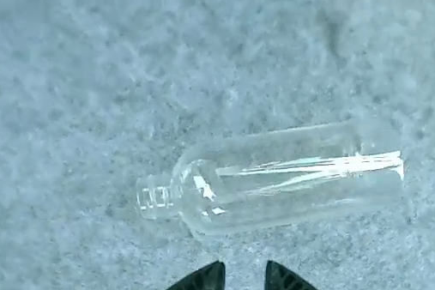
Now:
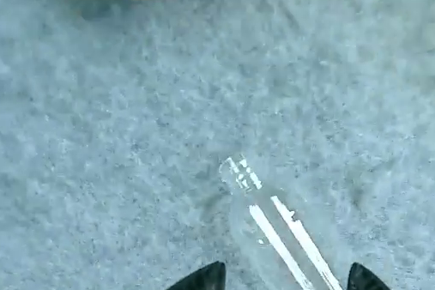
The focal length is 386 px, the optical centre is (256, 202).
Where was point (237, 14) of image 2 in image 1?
out of view
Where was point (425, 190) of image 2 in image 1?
[411, 28]
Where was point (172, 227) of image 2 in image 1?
[109, 83]
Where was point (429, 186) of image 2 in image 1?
[416, 23]
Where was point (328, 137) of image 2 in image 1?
out of view
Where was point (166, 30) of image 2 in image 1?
out of view
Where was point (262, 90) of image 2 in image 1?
out of view
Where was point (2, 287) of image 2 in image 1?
out of view
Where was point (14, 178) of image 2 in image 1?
out of view
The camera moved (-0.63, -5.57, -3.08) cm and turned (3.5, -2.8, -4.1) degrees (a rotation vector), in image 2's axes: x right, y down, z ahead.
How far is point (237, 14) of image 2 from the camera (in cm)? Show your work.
Match in image 1: out of view, so can't triangulate
Estimated depth ≈ 16.4 cm
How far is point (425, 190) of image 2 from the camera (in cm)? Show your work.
Match in image 1: (411, 28)
Lens distortion: small
With the camera's turn undone = (411, 28) rotated by (-3.5, 2.8, 4.1) degrees = (441, 64)
Shift in y = 64 - 190 = -126 px
Pixels from centre = 64 - 202 = -138 px
Depth = (focal length * move down - pixels from centre * move ahead) / shift = (386 * (-5.57) - (-138) * (-3.08)) / (-126) = (-2150.02 - 425.04) / (-126) = -2575.06 / (-126) = 20.4 cm
